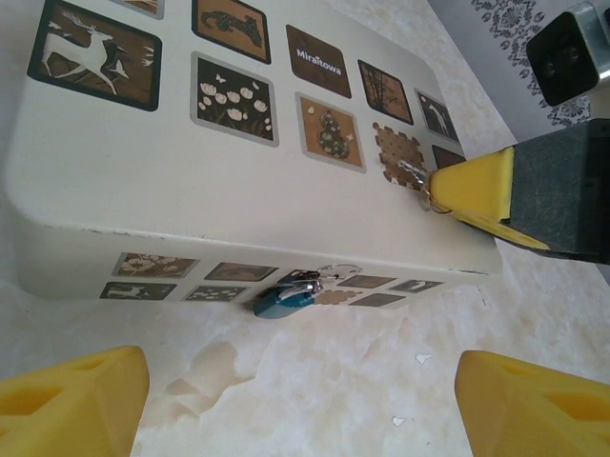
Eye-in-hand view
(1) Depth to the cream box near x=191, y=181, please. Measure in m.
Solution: ~0.130 m
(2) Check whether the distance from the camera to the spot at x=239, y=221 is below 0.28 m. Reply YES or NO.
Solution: YES
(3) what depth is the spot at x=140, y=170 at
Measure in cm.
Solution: ~12.1 cm
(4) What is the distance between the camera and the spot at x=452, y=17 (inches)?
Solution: ~26.4 in
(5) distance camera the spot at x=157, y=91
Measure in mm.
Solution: ~137 mm
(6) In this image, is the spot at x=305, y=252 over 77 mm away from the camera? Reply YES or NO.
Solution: YES
